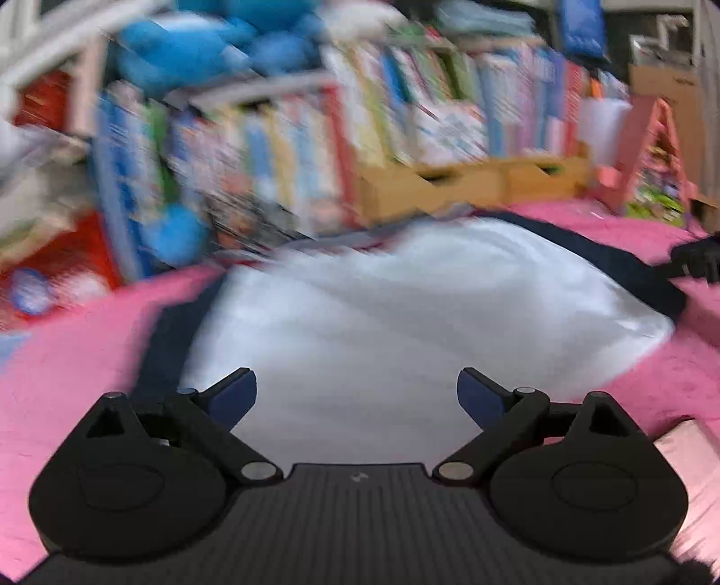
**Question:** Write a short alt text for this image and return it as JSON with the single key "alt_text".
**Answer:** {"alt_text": "A black gripper in front of a white and dark cloth item on a pink surface, with a row of books behind it"}

**Question:** Tell me which of the white garment located at (405,315) and the blue plush toy located at (180,49) is more distant from the lens.
**Answer:** blue plush toy

**Question:** Quick one: depth of point (585,104) in cm? Round it.
**Answer:** 48

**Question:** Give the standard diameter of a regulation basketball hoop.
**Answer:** A regulation basketball hoop is 18 inches, or about 46 cm, in diameter.

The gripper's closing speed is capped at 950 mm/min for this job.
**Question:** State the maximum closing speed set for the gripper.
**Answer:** The gripper's closing speed is capped at 950 mm/min.

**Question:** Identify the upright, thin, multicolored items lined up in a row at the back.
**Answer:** They are books.

**Question:** Report the depth value at point (218,411). Use cm. Round it.
**Answer:** 10

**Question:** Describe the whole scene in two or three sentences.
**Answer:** A black two-fingered gripper reaches over a pink surface where a white cloth item with dark ends is spread out. Behind it stands a long row of colorful books, with blue plush toys resting on top at the left. Part of another black device shows at the right edge.

